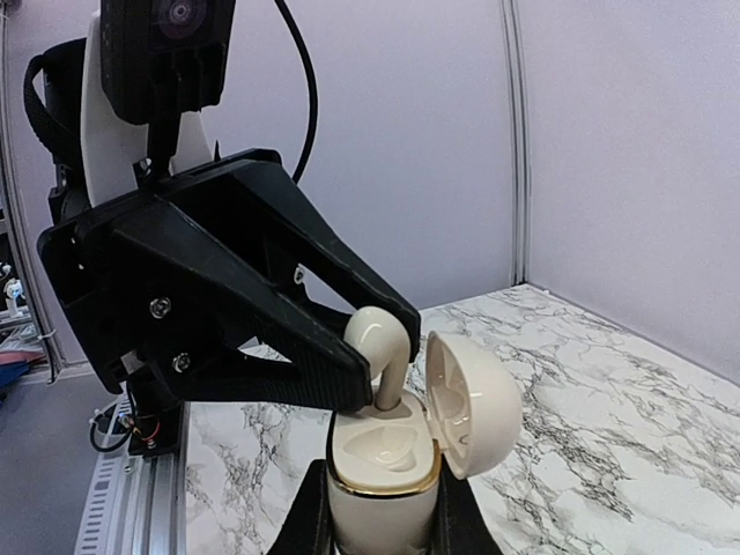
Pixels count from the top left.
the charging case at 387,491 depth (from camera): 6.1 centimeters
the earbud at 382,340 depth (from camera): 9.1 centimeters
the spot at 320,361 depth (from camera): 8.7 centimeters
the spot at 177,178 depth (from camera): 12.8 centimeters
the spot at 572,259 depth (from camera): 74.3 centimeters
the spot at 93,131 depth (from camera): 10.7 centimeters
